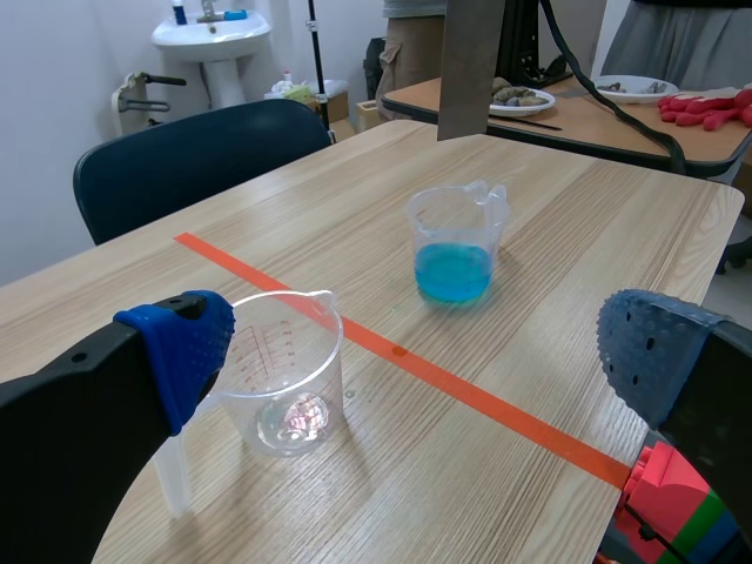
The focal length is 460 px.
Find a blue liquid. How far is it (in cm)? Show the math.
Pixel: (452, 270)
Edge pixels: (416, 272), (490, 272)
Size in the image = 490 − 416 = 74 px
True size ≈ 7.0 cm
Depth = focal length × true size / size in the image = 460 × 7.0 / 74 = 43.5 cm
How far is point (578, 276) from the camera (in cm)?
47.2
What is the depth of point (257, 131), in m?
0.777
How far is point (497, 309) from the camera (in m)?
0.434
